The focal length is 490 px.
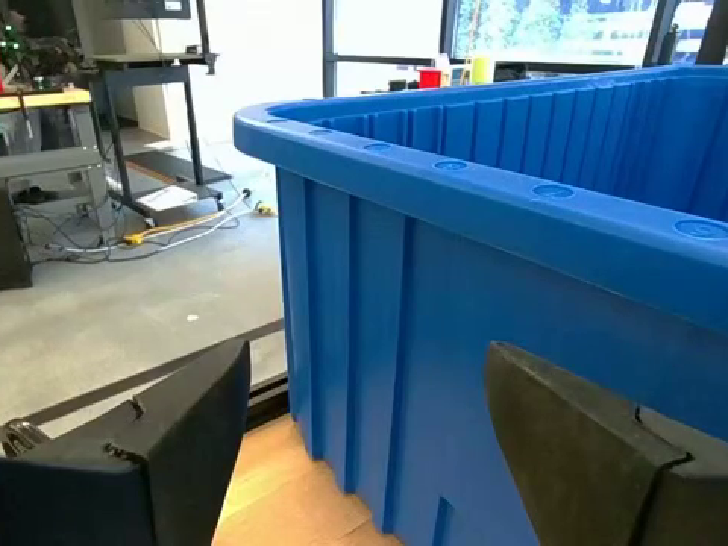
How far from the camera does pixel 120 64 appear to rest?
2618 millimetres

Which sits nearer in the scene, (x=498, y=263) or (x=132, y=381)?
(x=498, y=263)

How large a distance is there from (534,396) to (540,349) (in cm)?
5.7

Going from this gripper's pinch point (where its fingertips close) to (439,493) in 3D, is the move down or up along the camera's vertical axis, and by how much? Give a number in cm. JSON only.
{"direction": "down", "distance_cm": 7.0}

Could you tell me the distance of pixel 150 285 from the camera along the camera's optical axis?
225.4 cm

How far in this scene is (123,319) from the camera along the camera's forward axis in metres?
1.981

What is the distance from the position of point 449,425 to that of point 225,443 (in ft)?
0.379

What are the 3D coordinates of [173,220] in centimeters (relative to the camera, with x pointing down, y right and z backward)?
(-32.1, -117.2, -292.6)

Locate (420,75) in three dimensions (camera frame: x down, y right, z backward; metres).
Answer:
(-0.996, 0.279, -2.502)

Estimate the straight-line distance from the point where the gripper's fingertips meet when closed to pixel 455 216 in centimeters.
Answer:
4.7

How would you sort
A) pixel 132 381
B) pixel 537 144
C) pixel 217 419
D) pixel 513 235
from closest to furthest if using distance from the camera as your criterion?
1. pixel 217 419
2. pixel 513 235
3. pixel 537 144
4. pixel 132 381

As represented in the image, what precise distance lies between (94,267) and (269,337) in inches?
45.36

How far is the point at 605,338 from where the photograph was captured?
0.402 feet

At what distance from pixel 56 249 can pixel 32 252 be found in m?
0.117

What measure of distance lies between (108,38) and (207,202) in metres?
1.092

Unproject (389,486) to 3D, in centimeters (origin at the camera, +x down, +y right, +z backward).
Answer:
(9.9, 1.1, -22.8)

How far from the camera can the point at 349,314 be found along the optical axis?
0.686ft

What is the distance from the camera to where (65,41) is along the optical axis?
249.8 cm

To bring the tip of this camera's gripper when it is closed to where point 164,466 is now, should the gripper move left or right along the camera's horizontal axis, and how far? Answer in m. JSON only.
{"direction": "left", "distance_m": 0.026}

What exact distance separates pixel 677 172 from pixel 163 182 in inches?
129.23

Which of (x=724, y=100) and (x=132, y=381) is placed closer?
(x=724, y=100)

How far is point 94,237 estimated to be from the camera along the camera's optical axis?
266.6 cm

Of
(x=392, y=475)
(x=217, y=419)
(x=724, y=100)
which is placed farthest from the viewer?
(x=724, y=100)

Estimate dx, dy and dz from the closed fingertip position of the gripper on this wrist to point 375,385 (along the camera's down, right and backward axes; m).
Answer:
(0.029, 0.003, -0.105)

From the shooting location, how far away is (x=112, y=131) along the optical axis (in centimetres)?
274.0

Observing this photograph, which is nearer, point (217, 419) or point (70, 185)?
point (217, 419)

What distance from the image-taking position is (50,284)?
222.9 centimetres
